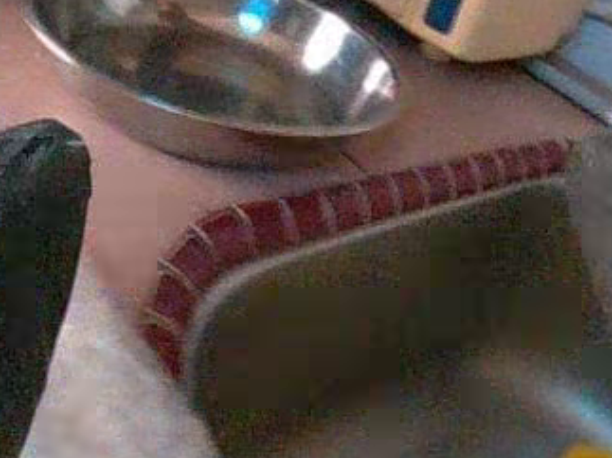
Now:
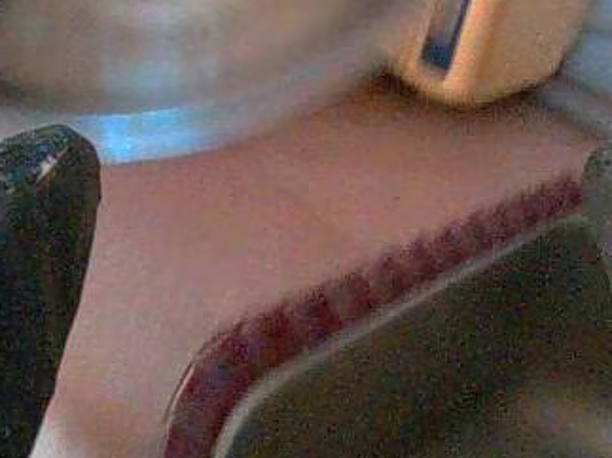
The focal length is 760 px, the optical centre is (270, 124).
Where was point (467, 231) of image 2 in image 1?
[450, 172]
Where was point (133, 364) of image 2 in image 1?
[134, 221]
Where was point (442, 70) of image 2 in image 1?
[447, 24]
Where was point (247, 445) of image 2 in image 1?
[228, 316]
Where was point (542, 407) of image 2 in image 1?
[501, 356]
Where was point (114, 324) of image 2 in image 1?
[119, 188]
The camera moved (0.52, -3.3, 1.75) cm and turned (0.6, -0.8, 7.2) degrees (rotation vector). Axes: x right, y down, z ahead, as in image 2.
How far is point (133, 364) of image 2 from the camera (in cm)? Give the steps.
In image 1: (134, 221)
Lens distortion: small
Corrected for the turn = (134, 221) rotated by (-0.6, 0.8, -7.2) degrees = (158, 244)
Shift in y = 244 - 364 = -120 px
Pixels from centre = 244 - 124 = 120 px
Depth = (focal length × move down - pixels from centre × move ahead) / shift = (760 × (-3.3) - 120 × 1.75) / (-120) = (-2508 - 210) / (-120) = -2718 / (-120) = 22.6 cm
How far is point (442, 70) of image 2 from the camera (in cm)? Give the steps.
In image 1: (447, 24)
Lens distortion: small
Corrected for the turn = (447, 24) rotated by (-0.6, 0.8, -7.2) degrees = (444, 10)
Shift in y = 10 - 70 = -60 px
Pixels from centre = 10 - 124 = -114 px
Depth = (focal length × move down - pixels from centre × move ahead) / shift = (760 × (-3.3) - (-114) × 1.75) / (-60) = (-2508 - (-199.5)) / (-60) = -2308.5 / (-60) = 38.5 cm
